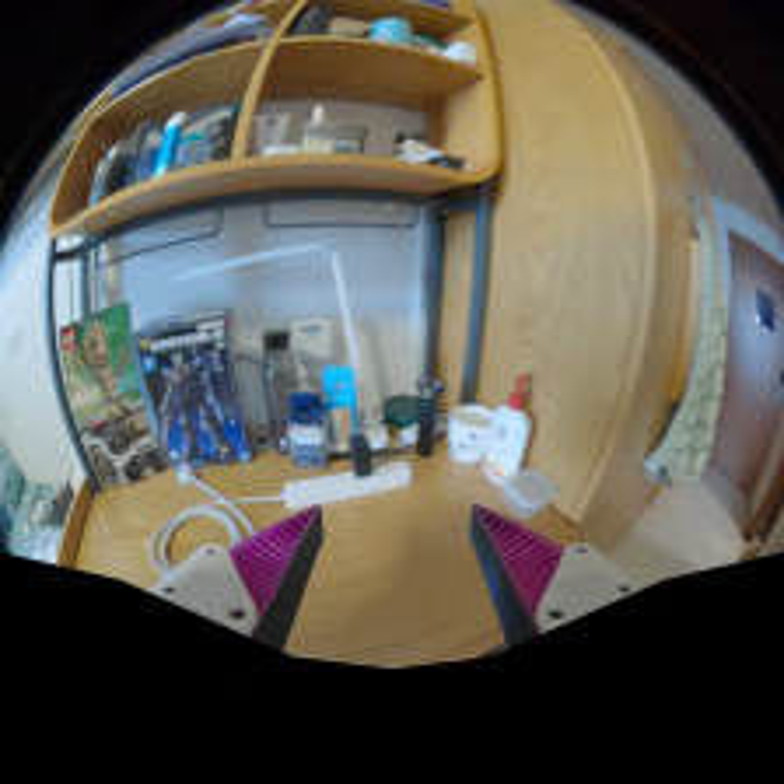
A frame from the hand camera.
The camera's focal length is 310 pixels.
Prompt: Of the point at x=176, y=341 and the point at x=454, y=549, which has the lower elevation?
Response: The point at x=454, y=549.

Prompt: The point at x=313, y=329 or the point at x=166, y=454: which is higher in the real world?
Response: The point at x=313, y=329.

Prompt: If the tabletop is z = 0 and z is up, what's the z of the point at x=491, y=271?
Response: 370 millimeters.

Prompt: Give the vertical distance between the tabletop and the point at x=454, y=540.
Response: 0 millimeters.

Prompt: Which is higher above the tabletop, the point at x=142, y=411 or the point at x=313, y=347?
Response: The point at x=313, y=347.

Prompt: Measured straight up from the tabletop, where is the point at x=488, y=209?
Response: 493 millimeters.

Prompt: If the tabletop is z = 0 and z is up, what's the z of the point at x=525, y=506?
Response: 30 millimeters.

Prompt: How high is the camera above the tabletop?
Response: 379 millimeters.

